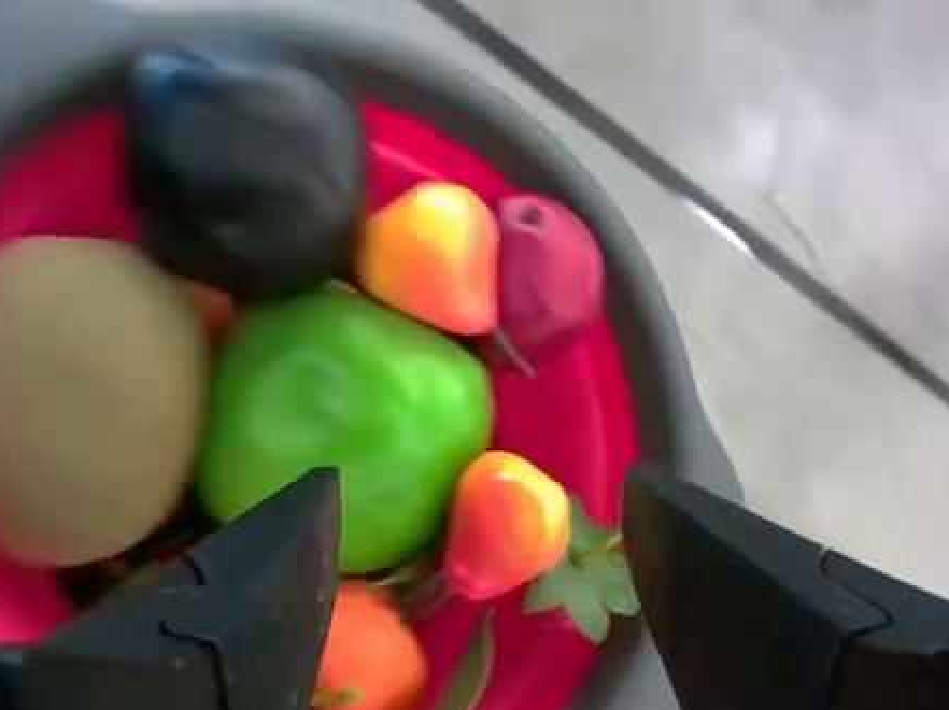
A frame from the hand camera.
How far is the orange fruit located at (375, 670) from my fingertips in m? Digits only.
0.07
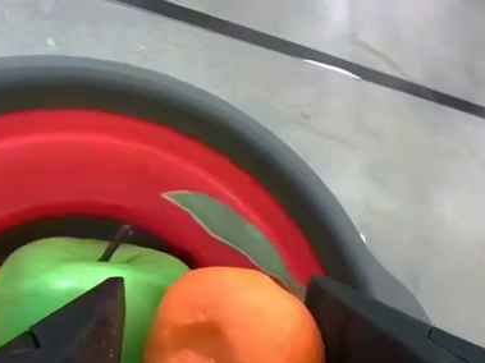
How far is the orange fruit located at (234, 349) from my fingertips in m? Digits only.
0.02
